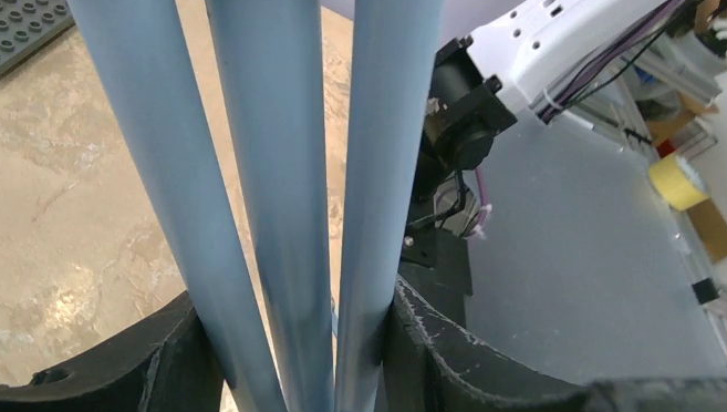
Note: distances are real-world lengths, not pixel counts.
Quick check: how far is the point at (18, 352) from the point at (125, 218)? No need to be exact. Answer: About 4 inches
Are the camera and the point at (18, 352) less than 16 inches apart? Answer: Yes
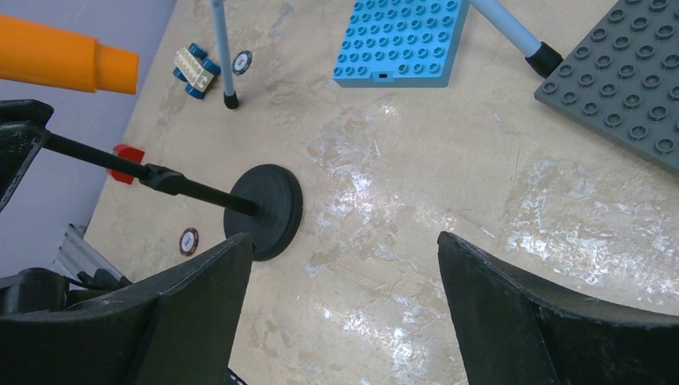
Quick check: how far is the point at (327, 209) from the point at (108, 171)? No need to be exact. Answer: About 19 inches
Are the camera and the point at (265, 187) less than 40 inches apart? Answer: Yes
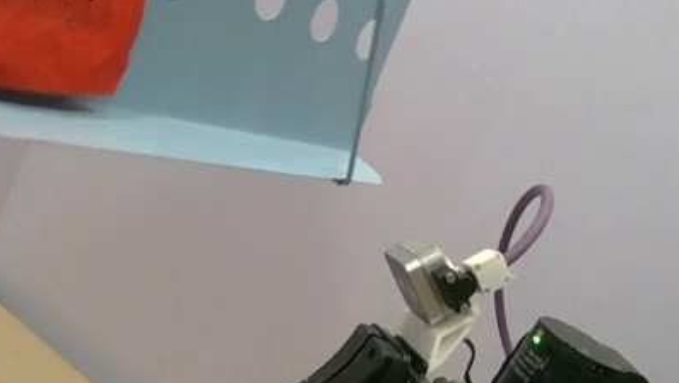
Quick check: how far is the point at (62, 359) from the point at (383, 79)? No need to be exact. Answer: About 21 inches
Are the camera and the point at (419, 159) less than 22 inches apart? Answer: No
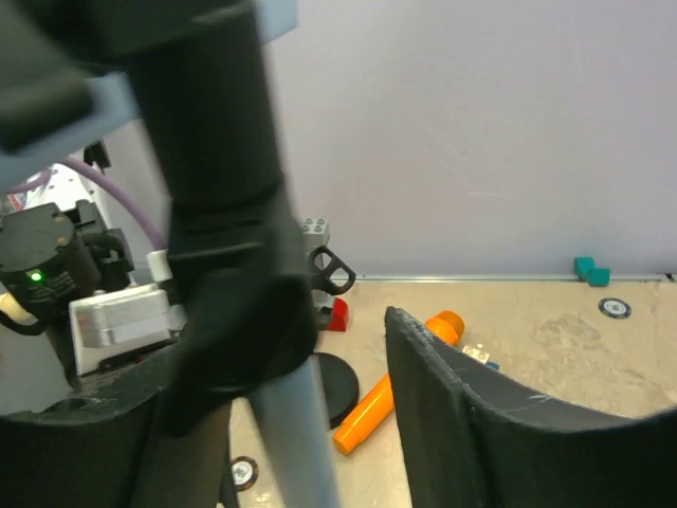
Quick check: how far is the point at (76, 262) from the point at (544, 79)? No need to be exact. Answer: About 23 inches
Are the camera and the point at (319, 366) less than 60 inches apart? Answer: Yes
